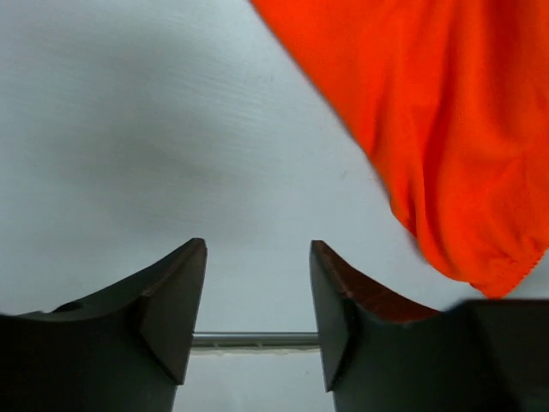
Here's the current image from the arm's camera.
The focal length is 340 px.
Q1. What's the camera's distance to pixel <21, 293> (meters)?
A1. ~0.254 m

Q2. From pixel <154, 309>, how far is pixel <21, 293> (meters)?
A2. ~0.235 m

Q3. In terms of distance from the camera, does pixel <154, 309> exceed pixel <453, 54>? Yes or no?
A3. no

